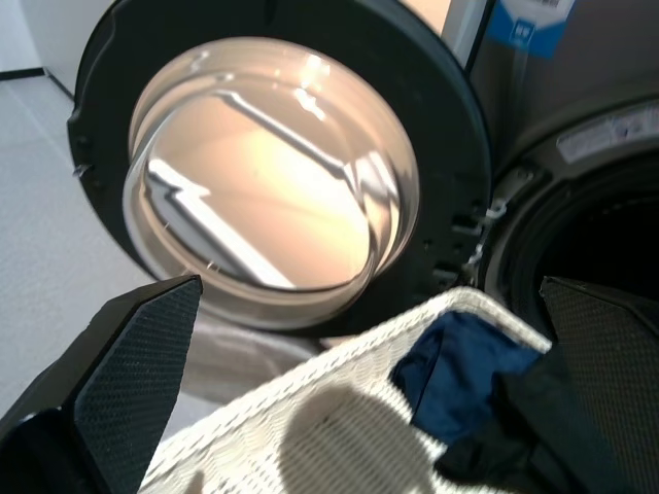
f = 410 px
Query: Which one is closer up, pixel [412, 125] or pixel [40, 146]?
Result: pixel [412, 125]
Query: Can you measure pixel [299, 322] to pixel [421, 251] (cm)? Roughly is fine.
Result: 15
Query: How far away does pixel [299, 322] sit from the point where this was shot (cm)? Roughly is fine.
Result: 42
Query: Q: distance between pixel [132, 42] and pixel [40, 146] (cm)? Roughly is fine.
Result: 112
Query: What is the distance between the camera and pixel [494, 444] (cm)? Roughly is fine.
Result: 34
Query: Tell me which of pixel [421, 251] and pixel [45, 20] sits nearer to the lens.
Result: pixel [421, 251]
